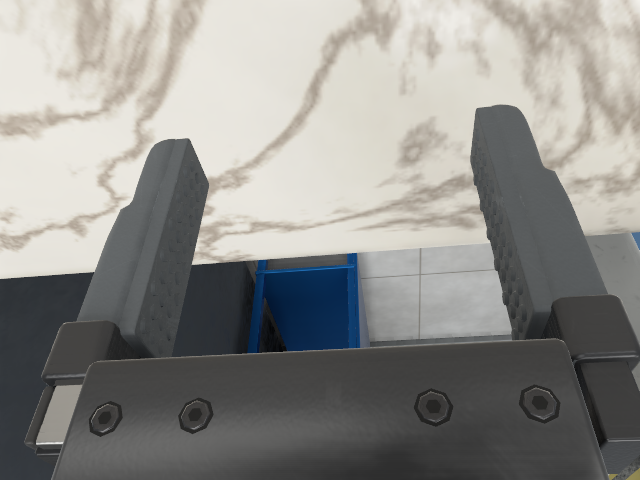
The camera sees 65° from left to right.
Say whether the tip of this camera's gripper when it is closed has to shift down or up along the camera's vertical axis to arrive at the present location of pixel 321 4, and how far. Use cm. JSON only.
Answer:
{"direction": "up", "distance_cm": 8.0}

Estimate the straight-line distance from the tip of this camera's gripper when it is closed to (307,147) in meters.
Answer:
0.159

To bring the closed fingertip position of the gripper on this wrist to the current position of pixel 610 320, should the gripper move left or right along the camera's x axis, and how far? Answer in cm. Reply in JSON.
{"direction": "right", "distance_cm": 4.2}

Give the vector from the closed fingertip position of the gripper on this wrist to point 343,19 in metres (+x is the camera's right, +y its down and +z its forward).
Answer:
(0.007, -0.075, 0.098)

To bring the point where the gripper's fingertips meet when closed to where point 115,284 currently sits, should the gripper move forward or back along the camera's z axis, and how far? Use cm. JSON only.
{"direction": "back", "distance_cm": 3.1}

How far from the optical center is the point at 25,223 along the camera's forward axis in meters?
0.339

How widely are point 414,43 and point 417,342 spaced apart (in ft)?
7.005

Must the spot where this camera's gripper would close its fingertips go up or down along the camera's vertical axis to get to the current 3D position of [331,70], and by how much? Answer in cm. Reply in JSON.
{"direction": "up", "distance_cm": 5.9}

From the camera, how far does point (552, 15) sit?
0.732 ft

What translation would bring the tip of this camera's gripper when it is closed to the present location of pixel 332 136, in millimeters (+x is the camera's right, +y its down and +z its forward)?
(4, -34, 149)

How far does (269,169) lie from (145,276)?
20.4 centimetres

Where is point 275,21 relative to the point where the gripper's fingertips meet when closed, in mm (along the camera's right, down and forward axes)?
(-23, -75, 99)

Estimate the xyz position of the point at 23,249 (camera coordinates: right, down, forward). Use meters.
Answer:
(-0.212, 0.007, 0.362)

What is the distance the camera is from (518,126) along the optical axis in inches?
4.35

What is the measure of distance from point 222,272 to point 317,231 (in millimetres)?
1250

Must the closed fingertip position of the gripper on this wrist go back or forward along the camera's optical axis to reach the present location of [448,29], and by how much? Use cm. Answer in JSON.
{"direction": "forward", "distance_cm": 10.1}

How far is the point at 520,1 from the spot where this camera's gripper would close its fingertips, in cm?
14.7

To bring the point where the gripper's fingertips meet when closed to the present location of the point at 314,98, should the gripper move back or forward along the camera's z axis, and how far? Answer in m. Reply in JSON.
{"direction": "forward", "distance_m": 0.131}

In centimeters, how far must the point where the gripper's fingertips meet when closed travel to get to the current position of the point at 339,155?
16.2

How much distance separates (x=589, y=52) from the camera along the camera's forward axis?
0.776 feet
